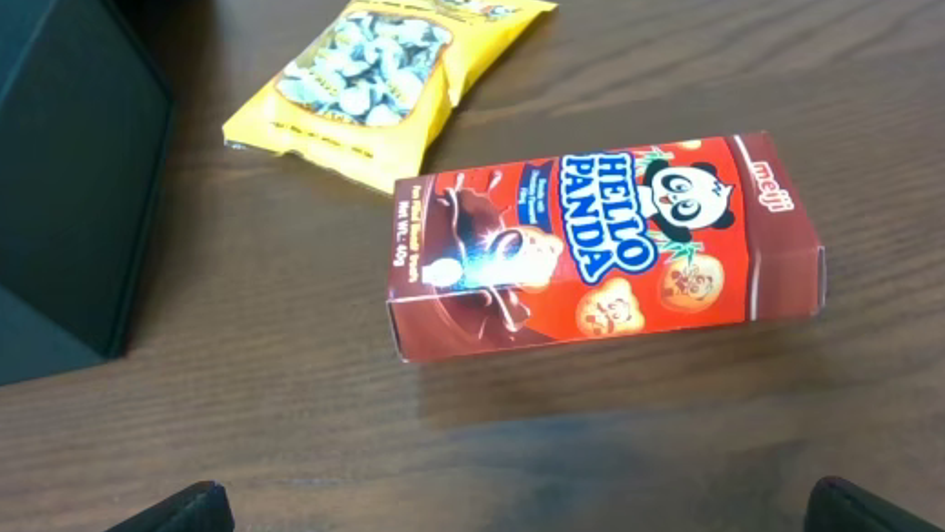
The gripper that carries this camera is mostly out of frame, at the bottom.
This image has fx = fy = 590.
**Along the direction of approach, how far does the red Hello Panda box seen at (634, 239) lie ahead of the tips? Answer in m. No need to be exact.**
0.11

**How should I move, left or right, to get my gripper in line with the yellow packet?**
left

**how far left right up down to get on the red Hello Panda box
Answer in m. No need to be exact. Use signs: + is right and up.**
(+0.04, +0.01)

